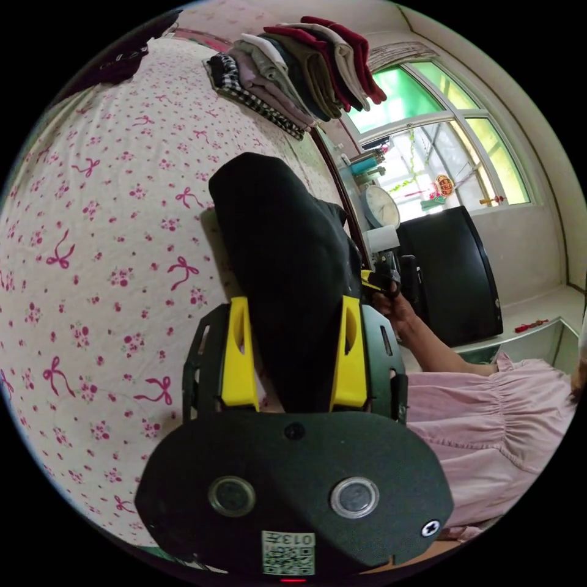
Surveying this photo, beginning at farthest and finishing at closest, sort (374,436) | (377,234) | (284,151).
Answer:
(377,234), (284,151), (374,436)

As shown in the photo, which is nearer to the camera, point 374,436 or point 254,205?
point 374,436

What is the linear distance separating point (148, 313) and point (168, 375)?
0.069 meters

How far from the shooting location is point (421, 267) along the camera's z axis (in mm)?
1194

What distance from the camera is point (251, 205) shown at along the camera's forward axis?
15.6cm

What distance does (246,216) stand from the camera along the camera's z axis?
161 millimetres

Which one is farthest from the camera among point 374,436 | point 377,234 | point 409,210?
point 409,210

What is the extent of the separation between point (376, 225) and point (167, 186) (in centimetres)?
140.8

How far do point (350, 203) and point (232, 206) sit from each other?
0.931 metres

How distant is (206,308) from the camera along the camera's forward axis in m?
0.201

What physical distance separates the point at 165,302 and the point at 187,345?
55 millimetres

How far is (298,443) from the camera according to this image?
0.042 metres

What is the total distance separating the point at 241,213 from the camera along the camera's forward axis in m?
0.162

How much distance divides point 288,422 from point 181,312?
18.4 cm

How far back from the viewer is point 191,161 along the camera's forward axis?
0.197 metres

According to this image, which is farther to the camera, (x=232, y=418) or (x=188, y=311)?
(x=188, y=311)

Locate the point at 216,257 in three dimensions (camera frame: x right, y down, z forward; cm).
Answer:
(-11.4, -5.8, 22.4)

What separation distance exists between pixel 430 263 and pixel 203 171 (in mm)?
1554

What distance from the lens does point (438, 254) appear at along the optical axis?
1.080 metres

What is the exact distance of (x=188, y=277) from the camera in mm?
187

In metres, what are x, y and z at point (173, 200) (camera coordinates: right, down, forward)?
(-0.167, -0.133, 0.176)

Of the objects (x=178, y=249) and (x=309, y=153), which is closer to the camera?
(x=178, y=249)

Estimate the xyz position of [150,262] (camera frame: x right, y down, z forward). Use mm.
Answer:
(-165, -40, 150)
